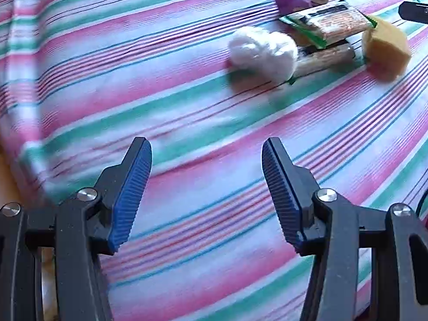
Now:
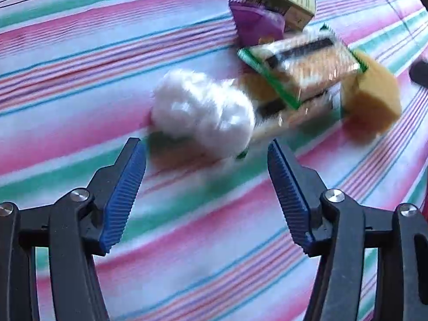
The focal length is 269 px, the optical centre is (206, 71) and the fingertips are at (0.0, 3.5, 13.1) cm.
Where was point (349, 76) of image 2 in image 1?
[363, 30]
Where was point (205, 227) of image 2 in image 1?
[272, 130]
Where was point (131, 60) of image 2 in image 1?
[210, 30]
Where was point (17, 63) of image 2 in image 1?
[127, 37]
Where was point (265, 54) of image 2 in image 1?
[298, 16]
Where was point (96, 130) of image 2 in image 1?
[193, 70]
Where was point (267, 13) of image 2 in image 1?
out of view
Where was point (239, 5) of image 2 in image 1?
out of view
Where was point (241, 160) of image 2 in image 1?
[293, 86]
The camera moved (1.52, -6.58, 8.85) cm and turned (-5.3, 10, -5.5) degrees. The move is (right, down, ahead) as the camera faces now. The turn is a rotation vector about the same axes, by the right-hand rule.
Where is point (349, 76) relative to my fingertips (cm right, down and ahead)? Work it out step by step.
In image 1: (363, 30)
Lens distortion: too large to triangulate
Estimated depth ≈ 21.5 cm
Right of the camera ≈ 12.7 cm
Down from the camera ≈ 0.5 cm
From the fingertips = (right, down, depth) − fingertips = (12.7, 0.5, 21.5) − (0.0, 3.5, 13.1) = (12.7, -3.0, 8.4) cm
Is that point where the fingertips would close? no
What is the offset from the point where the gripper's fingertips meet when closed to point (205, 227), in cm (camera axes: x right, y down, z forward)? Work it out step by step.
In image 1: (272, 130)
Lens distortion: too large to triangulate
Estimated depth ≈ 15.1 cm
Right of the camera ≈ -0.1 cm
Down from the camera ≈ 9.9 cm
From the fingertips = (right, down, depth) − fingertips = (-0.1, 9.9, 15.1) − (0.0, 3.5, 13.1) = (-0.1, 6.4, 2.0) cm
Is that point where the fingertips would close? no
